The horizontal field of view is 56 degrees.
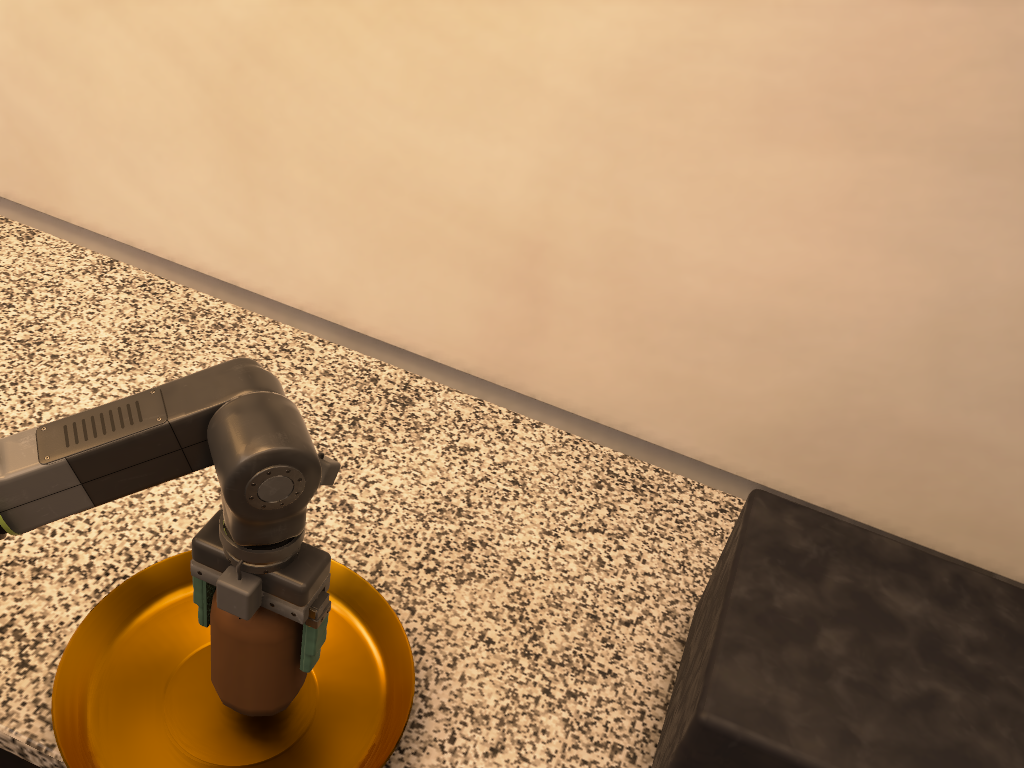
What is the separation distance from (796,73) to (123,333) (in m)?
0.977

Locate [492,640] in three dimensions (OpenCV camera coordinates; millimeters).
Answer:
(-22, 291, 1090)

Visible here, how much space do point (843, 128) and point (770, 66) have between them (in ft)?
0.353

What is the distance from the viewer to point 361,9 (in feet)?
3.947

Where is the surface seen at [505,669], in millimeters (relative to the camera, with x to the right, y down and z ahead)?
(-7, 315, 1062)

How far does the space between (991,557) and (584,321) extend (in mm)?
640

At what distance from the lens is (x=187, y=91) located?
1360mm

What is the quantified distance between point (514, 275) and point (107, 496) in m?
0.695

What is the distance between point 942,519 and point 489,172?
768 millimetres

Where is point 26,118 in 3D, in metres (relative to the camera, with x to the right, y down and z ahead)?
(-0.752, -0.411, 1.491)

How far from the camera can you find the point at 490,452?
1338 millimetres

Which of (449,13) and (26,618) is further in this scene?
(449,13)

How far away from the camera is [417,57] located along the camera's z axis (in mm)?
1211

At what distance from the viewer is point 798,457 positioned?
1331 mm

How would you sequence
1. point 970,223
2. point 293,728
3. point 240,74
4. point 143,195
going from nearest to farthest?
point 293,728, point 970,223, point 240,74, point 143,195

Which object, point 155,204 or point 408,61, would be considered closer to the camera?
point 408,61

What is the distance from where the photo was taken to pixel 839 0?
1.012m

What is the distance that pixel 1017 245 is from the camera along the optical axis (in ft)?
3.546

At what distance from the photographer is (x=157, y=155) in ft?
4.723

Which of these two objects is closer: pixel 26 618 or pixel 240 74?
pixel 26 618

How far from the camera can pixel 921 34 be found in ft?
3.288

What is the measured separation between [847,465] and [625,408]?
1.026 ft

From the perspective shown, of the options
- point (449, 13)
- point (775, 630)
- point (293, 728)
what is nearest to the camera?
point (775, 630)
